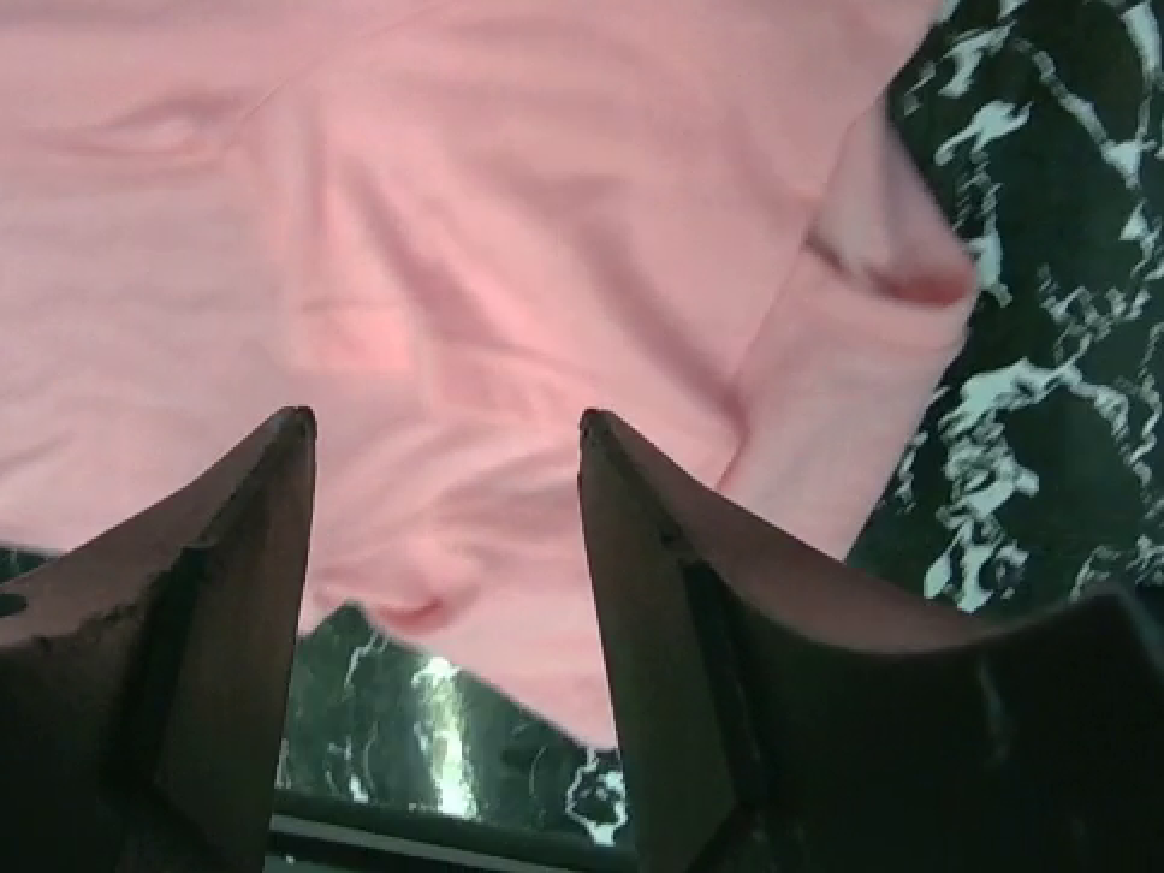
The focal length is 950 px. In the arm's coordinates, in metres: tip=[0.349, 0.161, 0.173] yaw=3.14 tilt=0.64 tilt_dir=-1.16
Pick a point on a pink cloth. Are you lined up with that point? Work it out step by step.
Pink cloth: pixel (157, 82)
Where the gripper would land if lowered straight down: (590, 232)
Offset right in the image ≈ -0.144 m
Offset up in the image ≈ 0.044 m
Image right, in the arm's axes = (cos(yaw), sin(yaw)) = (cos(3.14), sin(3.14)) = (-1.000, 0.002)
Image up, in the arm's axes = (-sin(yaw), cos(yaw)) = (-0.002, -1.000)
Move = offset right × image right + offset up × image up = -0.144 × (-1.000, 0.002) + 0.044 × (-0.002, -1.000) = (0.144, -0.044) m
Goal = tip + move = (0.349, 0.161) + (0.144, -0.044) = (0.493, 0.117) m
Length of the move = √(0.144² + (-0.044)²) = 0.151 m
Lined up (within 0.02 m)? 0.151 ≥ 0.02, so no
